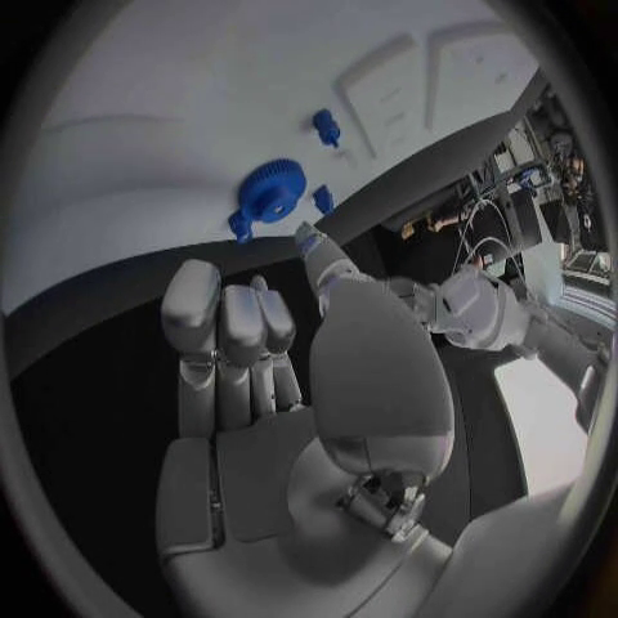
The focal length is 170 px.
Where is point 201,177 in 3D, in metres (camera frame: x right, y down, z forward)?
(-0.064, -0.066, 0.086)

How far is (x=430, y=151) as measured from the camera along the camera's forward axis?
0.177m

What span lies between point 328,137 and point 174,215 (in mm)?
115

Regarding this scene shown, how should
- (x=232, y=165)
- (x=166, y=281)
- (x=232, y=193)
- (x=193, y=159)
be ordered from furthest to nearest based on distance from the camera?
(x=166, y=281)
(x=232, y=193)
(x=232, y=165)
(x=193, y=159)

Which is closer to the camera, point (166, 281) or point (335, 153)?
point (335, 153)

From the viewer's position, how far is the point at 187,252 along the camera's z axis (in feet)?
0.549

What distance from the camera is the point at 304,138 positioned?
98 mm

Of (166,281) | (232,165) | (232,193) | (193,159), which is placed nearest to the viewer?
(193,159)

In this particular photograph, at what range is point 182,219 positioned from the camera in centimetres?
10.9

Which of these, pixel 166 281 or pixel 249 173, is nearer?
pixel 249 173

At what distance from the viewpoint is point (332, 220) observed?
0.334 metres

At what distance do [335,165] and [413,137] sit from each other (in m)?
0.093

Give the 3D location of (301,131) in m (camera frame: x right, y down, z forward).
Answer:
(-0.001, -0.094, 0.092)

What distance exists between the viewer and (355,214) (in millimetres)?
365

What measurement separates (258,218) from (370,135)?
110 mm

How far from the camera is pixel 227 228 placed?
0.529 feet

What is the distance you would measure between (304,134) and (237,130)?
47 mm

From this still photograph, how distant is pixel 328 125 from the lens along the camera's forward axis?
0.082 meters

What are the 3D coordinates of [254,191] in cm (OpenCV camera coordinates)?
(-3.6, -6.9, 11.2)

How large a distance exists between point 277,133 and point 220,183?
4.7cm

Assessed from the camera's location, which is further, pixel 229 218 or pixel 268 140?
pixel 229 218

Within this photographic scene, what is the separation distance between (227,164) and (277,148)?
3.5cm

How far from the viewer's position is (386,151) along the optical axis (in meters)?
0.143
